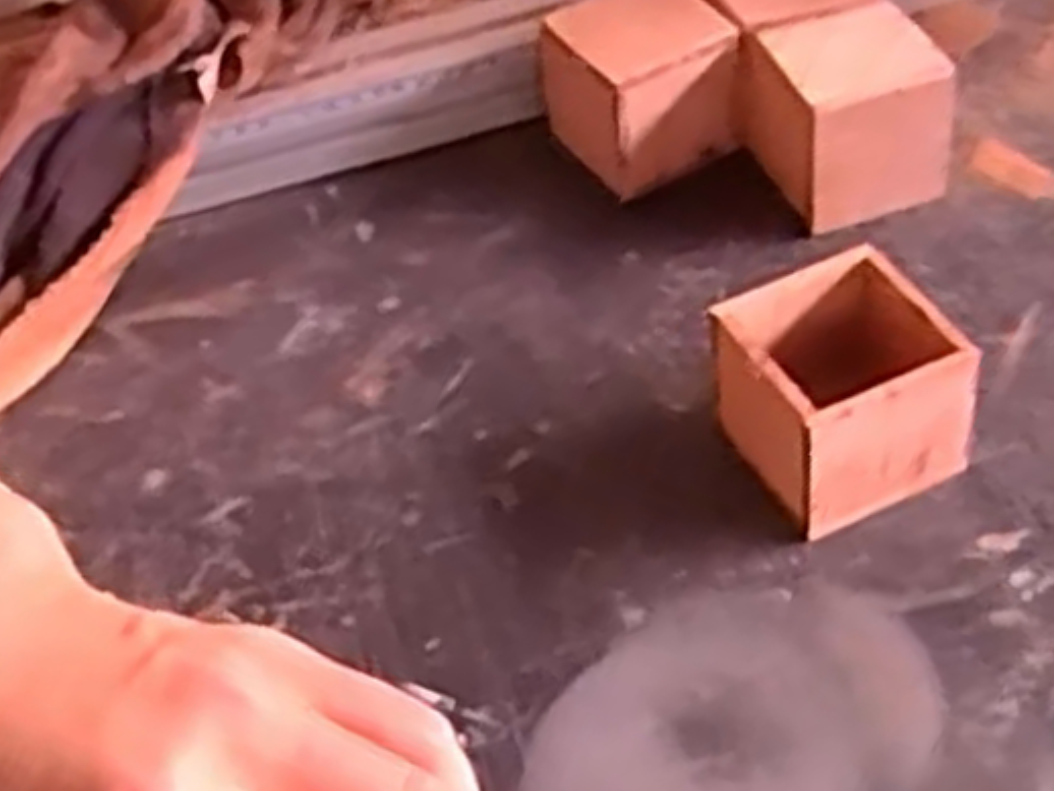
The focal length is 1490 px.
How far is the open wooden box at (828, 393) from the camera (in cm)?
49.0
